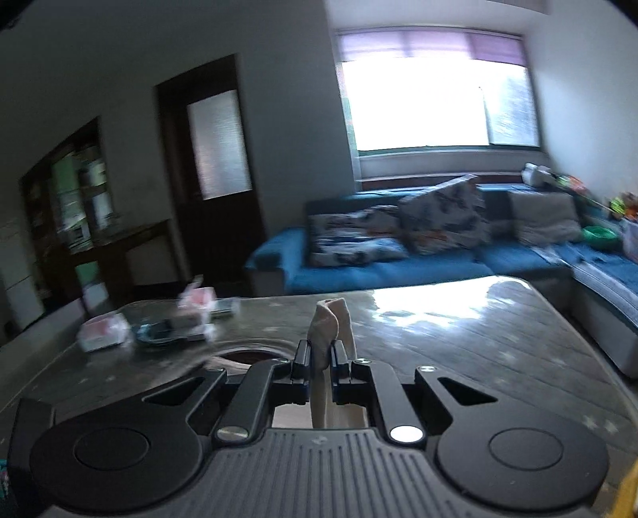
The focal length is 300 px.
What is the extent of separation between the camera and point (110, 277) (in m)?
2.517

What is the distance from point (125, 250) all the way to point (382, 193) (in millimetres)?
2159

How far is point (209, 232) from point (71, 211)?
2.866m

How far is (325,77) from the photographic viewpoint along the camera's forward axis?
6.174 ft

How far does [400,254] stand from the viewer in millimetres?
1798

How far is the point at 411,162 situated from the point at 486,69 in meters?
1.441

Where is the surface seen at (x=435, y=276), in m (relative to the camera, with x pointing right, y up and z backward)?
(0.626, -0.005, -1.524)

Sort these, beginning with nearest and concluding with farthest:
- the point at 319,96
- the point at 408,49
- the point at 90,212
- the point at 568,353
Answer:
the point at 568,353 → the point at 319,96 → the point at 408,49 → the point at 90,212

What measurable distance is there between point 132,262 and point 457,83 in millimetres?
3785

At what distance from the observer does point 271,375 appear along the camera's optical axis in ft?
0.295

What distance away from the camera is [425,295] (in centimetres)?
63.5

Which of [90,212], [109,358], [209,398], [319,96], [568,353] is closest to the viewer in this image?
[209,398]

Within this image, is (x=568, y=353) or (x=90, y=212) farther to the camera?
(x=90, y=212)

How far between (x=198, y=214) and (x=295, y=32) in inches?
73.98

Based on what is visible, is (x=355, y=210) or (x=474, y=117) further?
(x=474, y=117)

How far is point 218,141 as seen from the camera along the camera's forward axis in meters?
2.497

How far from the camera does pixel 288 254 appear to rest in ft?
5.489

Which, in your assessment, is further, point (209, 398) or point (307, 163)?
point (307, 163)

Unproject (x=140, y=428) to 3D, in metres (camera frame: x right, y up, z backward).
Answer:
(-0.041, -0.035, -0.052)

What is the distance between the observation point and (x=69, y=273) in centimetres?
289.9

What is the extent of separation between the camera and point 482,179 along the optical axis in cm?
221.3

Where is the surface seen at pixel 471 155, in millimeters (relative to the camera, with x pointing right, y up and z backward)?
(1472, 1168, -2434)

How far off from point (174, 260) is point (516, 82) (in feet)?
13.167
